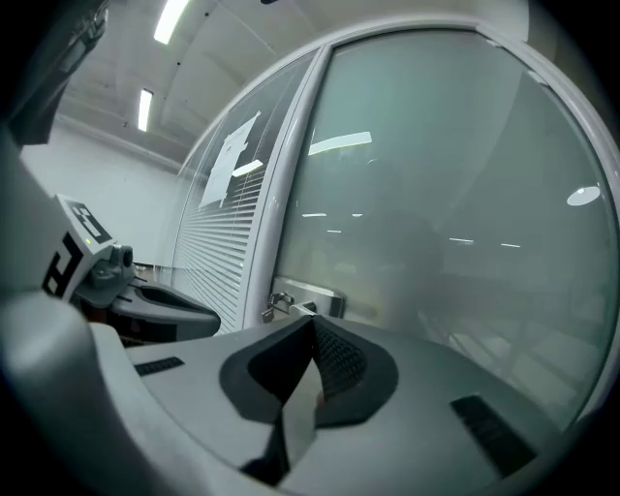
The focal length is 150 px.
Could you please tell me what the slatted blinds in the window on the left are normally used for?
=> Controlling light and privacy
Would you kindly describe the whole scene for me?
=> This is a wide, rounded view of an indoor space, with a gripper with dark pads in the foreground. Ahead is a large glass panel in a pale frame, beside a window with slatted blinds and paper stuck on it. Another device with a black-and-white marker is on the left, and bright lights are fixed to the ceiling.
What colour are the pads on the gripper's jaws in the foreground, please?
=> The pads on the gripper's jaws are black.
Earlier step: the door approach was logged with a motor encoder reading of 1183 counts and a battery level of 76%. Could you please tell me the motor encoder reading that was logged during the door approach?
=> The logged motor encoder reading was 1183 counts.
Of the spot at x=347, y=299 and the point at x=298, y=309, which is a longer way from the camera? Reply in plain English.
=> That's the spot at x=347, y=299.
